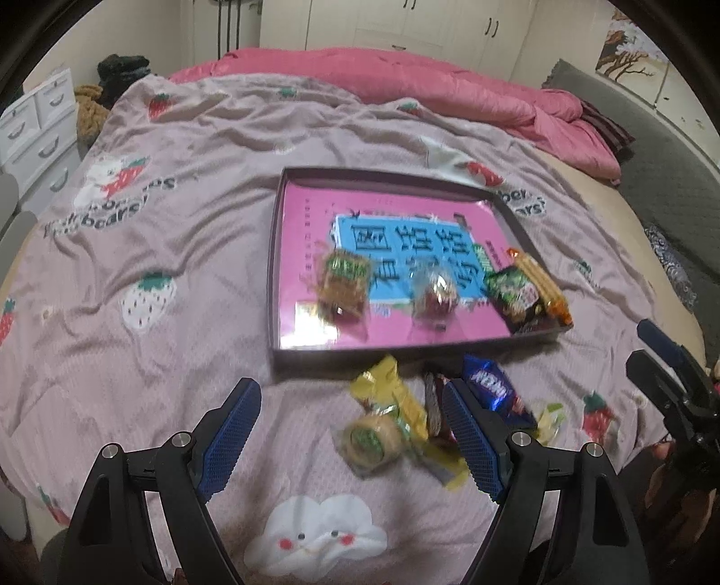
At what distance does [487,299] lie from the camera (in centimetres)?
26.7

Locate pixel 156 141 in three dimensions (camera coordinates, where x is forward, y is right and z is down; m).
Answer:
(0.320, -0.340, -0.287)

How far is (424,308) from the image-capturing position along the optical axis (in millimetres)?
225

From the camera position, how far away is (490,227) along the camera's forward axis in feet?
1.095

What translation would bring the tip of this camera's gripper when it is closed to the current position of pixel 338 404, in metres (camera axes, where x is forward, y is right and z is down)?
(0.061, -0.011, 0.034)

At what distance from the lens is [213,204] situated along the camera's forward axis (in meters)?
0.266

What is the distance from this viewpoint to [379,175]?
31.6cm

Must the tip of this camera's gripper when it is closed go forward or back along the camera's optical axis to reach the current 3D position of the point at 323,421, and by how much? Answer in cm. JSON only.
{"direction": "forward", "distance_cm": 5.1}

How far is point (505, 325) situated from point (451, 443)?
0.149 meters

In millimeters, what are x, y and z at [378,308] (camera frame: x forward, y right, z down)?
(239, 20, 1)

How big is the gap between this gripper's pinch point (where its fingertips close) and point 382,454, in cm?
6.0

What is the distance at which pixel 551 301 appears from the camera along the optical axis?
22.7 cm

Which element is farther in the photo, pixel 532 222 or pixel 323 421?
pixel 532 222

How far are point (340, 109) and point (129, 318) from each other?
1.666 ft

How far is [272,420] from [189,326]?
97 mm

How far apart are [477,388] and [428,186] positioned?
10.55 inches

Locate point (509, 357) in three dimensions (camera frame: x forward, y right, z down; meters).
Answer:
(0.237, 0.150, 0.048)

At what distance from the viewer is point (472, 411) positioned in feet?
0.290

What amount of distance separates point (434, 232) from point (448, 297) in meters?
0.121

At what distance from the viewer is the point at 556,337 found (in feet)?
0.799

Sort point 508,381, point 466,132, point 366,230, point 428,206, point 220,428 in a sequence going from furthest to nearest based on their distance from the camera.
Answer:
point 466,132, point 428,206, point 366,230, point 508,381, point 220,428

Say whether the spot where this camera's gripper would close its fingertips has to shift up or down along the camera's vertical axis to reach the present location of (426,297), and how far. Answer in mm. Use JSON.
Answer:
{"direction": "up", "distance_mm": 43}

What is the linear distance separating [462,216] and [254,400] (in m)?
0.338

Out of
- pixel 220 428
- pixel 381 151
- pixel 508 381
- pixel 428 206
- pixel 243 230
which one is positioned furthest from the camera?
pixel 381 151

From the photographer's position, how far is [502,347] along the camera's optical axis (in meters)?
0.226

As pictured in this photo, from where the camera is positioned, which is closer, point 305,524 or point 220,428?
point 220,428

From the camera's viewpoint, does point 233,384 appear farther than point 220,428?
Yes
